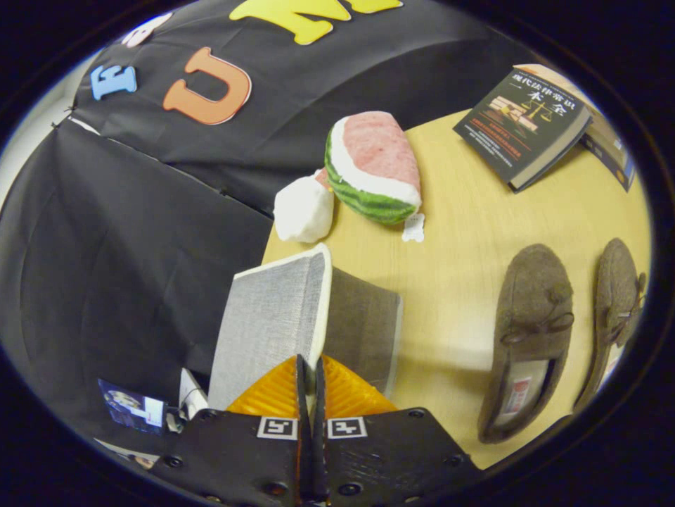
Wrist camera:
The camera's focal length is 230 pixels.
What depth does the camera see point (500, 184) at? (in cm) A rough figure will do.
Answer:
About 26 centimetres.
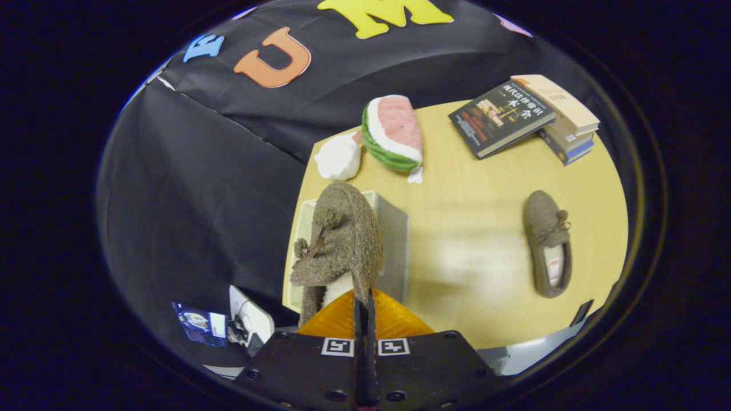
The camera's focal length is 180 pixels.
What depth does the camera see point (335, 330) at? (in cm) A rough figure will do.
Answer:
About 8 centimetres.
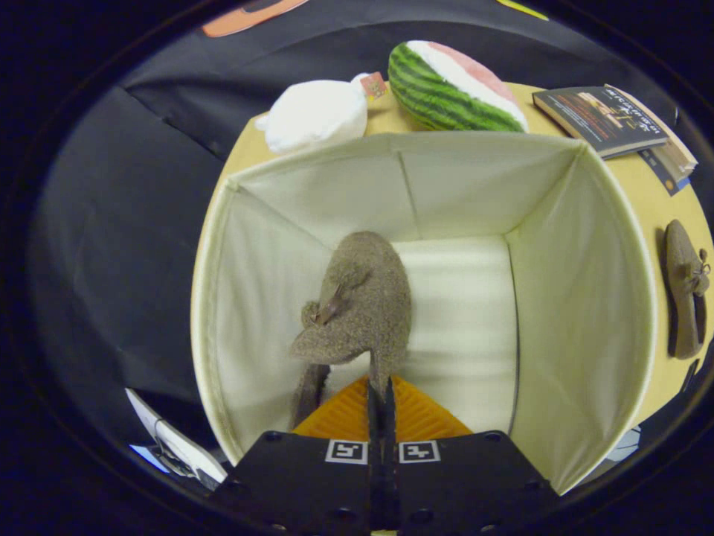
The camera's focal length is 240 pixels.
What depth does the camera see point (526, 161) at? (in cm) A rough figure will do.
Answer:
About 9 centimetres.
